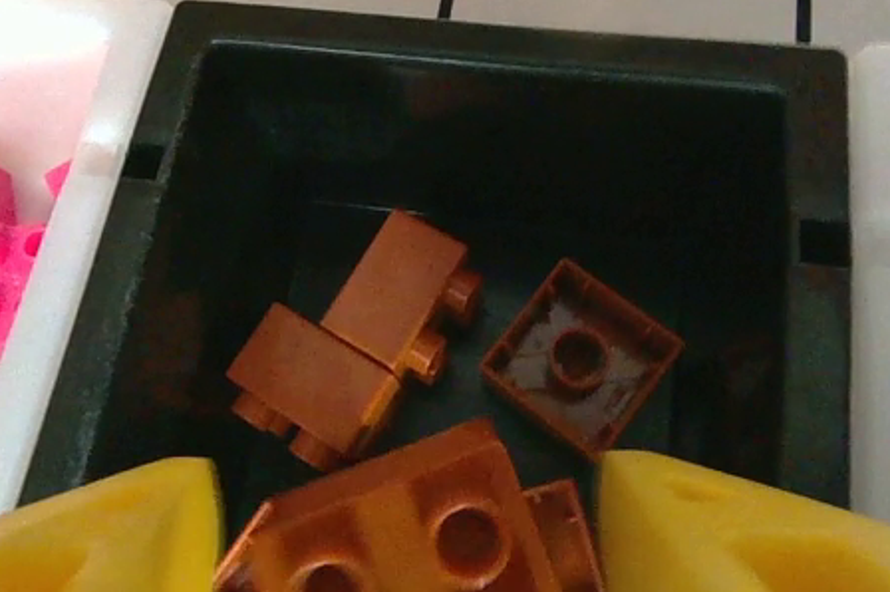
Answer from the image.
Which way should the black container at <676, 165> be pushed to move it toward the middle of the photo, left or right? Left.
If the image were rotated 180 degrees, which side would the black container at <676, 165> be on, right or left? Left.
